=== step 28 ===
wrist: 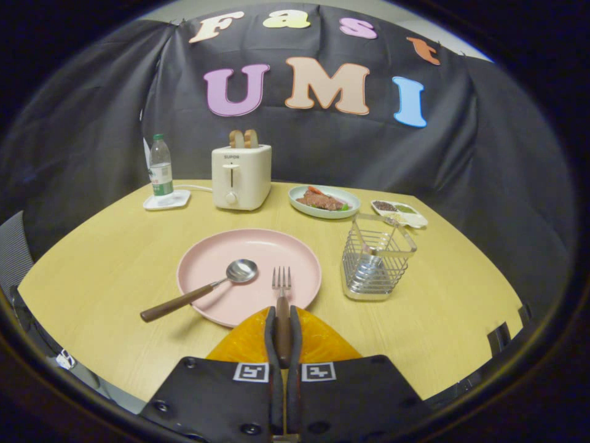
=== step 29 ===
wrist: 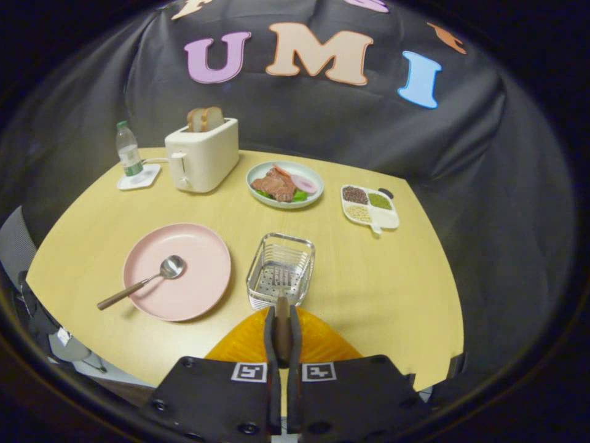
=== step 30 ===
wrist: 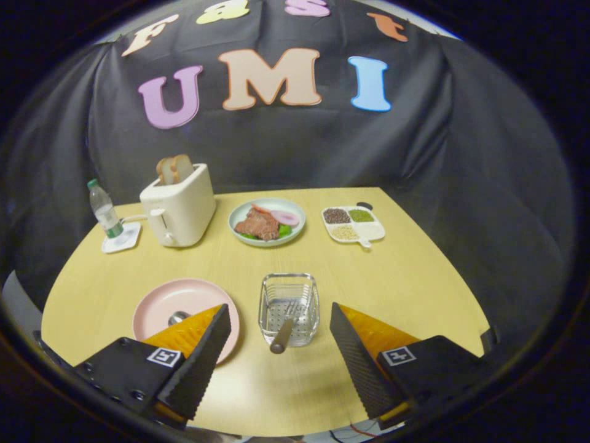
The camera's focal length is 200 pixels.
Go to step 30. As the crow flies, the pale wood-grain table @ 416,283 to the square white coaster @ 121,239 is 80.1 centimeters.
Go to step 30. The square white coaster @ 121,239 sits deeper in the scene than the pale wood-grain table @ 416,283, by 7.5 centimeters.
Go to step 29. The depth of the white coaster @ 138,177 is 46.2 centimeters.
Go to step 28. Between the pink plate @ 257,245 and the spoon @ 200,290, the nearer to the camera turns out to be the spoon.
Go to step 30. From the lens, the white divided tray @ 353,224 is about 52.4 centimeters away.
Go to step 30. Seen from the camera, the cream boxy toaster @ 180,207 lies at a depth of 38.3 centimeters.
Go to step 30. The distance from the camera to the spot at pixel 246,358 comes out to 23.3 centimeters.
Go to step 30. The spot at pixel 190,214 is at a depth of 41.8 centimeters.
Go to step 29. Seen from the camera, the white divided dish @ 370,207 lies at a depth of 49.9 centimeters.
